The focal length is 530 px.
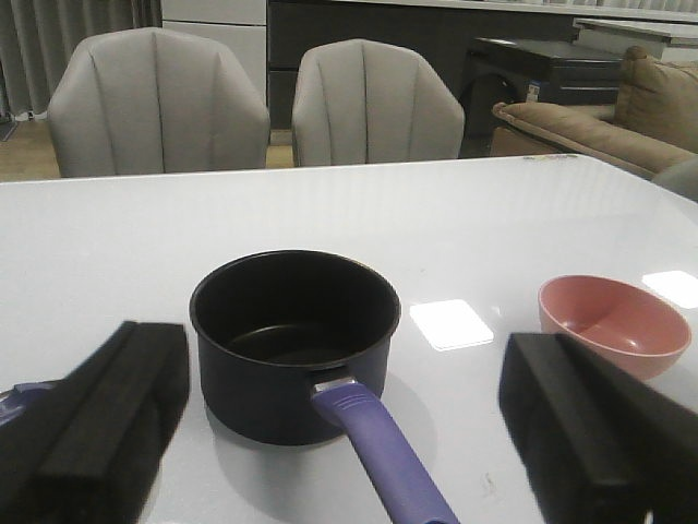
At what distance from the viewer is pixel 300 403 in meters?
0.386

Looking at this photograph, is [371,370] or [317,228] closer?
[371,370]

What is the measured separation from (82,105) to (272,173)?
1.681 ft

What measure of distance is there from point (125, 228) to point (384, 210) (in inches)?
14.47

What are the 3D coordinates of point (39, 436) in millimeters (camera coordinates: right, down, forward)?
(-43, 28, 75)

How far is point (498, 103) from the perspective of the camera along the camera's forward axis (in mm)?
2060

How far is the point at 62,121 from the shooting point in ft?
3.636

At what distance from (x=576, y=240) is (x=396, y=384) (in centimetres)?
43.0

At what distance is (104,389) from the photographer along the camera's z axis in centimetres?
8.5

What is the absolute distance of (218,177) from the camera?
888mm

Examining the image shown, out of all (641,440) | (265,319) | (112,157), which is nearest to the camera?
(641,440)

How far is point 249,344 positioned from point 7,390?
0.199 meters

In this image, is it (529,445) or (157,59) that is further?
(157,59)

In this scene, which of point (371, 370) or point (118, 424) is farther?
point (371, 370)

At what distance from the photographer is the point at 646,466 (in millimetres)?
74

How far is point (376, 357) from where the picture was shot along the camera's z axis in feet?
1.301

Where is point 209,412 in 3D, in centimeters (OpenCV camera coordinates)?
(-11.4, 14.2, 43.7)

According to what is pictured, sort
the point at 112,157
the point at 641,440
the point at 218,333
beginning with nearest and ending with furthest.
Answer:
the point at 641,440
the point at 218,333
the point at 112,157

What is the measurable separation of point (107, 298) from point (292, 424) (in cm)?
28.1

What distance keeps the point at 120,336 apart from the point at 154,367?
13 millimetres

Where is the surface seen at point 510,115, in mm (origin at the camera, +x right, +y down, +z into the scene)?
(548, -416, 1827)

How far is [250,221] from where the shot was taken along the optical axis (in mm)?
754

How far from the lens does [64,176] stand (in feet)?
3.814
